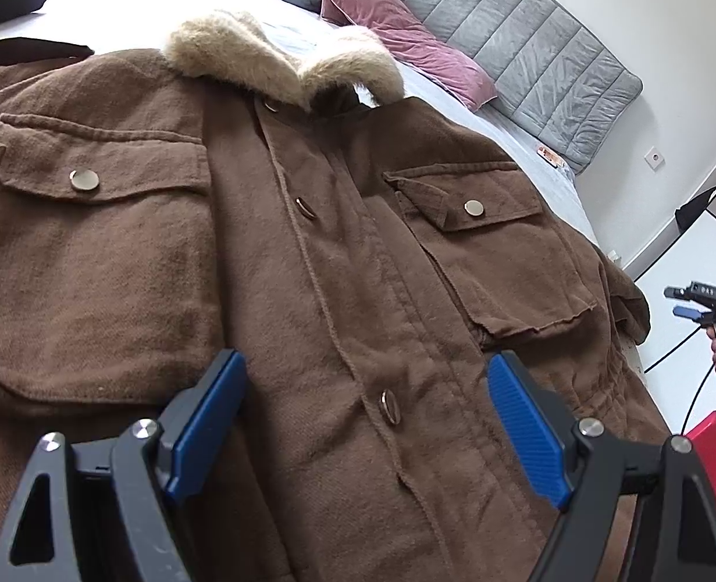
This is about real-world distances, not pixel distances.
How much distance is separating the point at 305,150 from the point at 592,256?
0.243 meters

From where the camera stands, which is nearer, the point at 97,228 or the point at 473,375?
the point at 97,228

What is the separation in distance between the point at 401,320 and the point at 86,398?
0.135 m

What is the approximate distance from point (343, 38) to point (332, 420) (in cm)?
29.9

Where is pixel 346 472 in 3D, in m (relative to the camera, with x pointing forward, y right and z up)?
(0.110, -0.004, -0.061)

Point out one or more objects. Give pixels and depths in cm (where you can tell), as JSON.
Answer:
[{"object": "bed", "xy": [107, 1]}, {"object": "headboard", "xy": [508, 36], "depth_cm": 109.7}]

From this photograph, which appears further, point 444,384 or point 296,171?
point 296,171

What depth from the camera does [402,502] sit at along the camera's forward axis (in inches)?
4.28

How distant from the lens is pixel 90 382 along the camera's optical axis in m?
0.081

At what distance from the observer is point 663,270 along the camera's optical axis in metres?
1.251

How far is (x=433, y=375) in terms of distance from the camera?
0.154 m

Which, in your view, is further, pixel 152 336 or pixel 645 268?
pixel 645 268

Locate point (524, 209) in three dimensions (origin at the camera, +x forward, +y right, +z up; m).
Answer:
(0.246, 0.126, 0.060)

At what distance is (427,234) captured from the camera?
226 mm

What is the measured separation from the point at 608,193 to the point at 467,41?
3.140 ft

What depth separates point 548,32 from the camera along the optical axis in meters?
1.036

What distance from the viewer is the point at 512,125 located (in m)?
1.188

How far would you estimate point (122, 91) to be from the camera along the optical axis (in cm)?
15.1
